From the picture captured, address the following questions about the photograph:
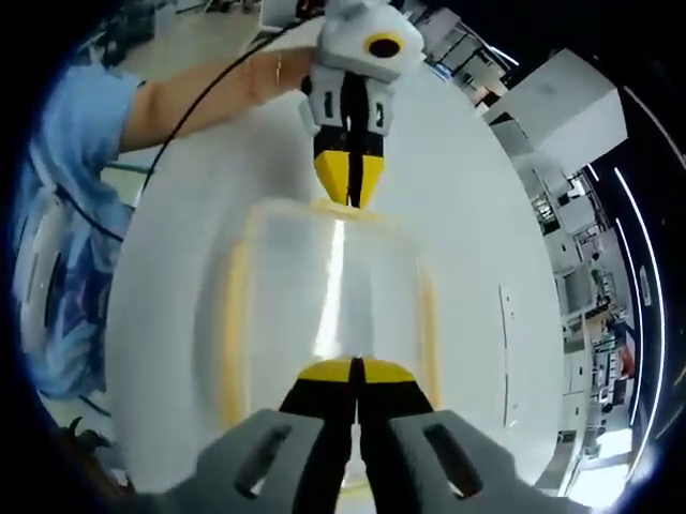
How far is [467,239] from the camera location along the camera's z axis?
1.231 feet

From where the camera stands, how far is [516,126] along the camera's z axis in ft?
3.974

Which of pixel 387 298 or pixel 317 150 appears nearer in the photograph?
pixel 317 150

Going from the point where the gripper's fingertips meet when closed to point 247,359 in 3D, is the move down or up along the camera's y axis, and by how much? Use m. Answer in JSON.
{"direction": "down", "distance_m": 0.028}

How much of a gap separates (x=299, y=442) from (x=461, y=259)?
0.356m

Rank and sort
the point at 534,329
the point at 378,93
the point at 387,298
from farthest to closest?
the point at 534,329 > the point at 387,298 > the point at 378,93

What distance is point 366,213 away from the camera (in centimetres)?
27.6

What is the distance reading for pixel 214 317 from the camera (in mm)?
159

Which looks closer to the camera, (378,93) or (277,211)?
(378,93)

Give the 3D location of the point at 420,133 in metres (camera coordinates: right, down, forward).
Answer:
(0.148, -0.296, 0.452)

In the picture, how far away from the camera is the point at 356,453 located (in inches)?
6.51

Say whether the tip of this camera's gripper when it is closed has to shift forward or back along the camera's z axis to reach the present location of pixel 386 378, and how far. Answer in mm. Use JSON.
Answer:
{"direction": "back", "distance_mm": 42}

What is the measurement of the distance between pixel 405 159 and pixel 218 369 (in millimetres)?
407

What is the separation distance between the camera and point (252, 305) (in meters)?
0.179

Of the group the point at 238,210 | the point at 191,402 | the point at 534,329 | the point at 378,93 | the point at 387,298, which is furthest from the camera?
the point at 534,329

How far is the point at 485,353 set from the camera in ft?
0.989

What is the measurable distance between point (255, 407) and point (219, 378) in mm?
39

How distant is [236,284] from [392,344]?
0.169m

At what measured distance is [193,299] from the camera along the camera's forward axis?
0.504ft

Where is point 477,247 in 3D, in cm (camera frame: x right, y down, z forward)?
(22.8, -2.3, 38.4)

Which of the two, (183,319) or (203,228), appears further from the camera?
(203,228)

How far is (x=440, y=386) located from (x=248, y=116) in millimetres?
441

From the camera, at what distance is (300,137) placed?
0.272m

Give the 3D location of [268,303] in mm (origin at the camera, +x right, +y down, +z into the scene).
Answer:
(-78, 38, 186)

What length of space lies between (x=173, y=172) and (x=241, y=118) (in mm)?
127

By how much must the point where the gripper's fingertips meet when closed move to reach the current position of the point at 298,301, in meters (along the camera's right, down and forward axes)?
(-0.065, -0.018, 0.073)

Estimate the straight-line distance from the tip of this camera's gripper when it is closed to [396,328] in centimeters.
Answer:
11.8
